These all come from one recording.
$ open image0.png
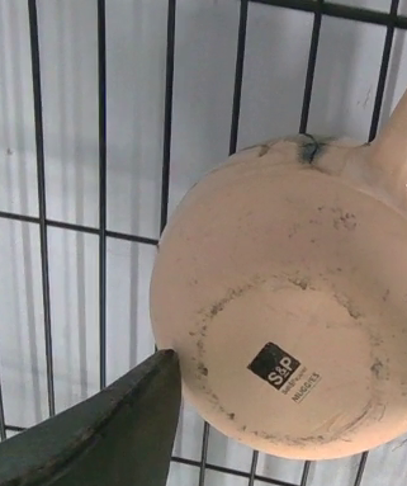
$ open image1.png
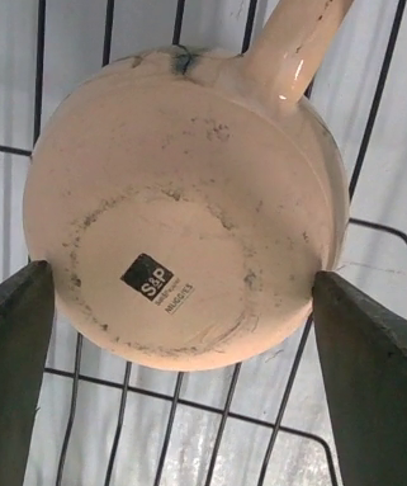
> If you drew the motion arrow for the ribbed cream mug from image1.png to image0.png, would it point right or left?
right
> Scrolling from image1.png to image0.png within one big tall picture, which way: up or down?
up
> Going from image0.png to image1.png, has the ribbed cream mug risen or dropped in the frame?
risen
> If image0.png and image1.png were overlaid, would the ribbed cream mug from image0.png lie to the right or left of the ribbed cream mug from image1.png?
right
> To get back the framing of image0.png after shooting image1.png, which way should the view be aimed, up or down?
up
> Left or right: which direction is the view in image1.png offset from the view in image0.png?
right
